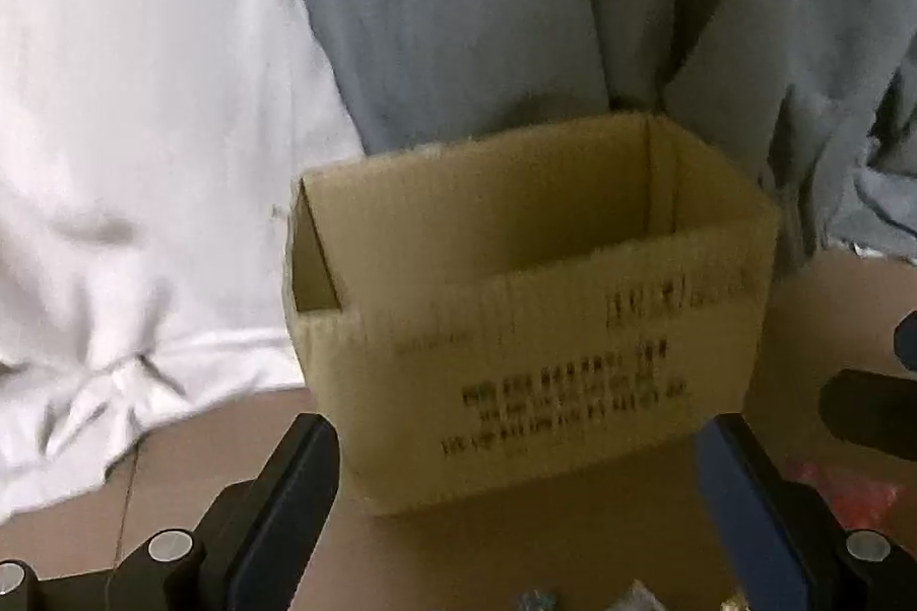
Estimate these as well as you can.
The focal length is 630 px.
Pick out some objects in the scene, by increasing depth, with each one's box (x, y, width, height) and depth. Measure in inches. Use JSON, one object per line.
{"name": "cardboard box", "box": [286, 113, 493, 400], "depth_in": 10.3}
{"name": "red snack packet", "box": [786, 459, 117, 73], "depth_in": 10.7}

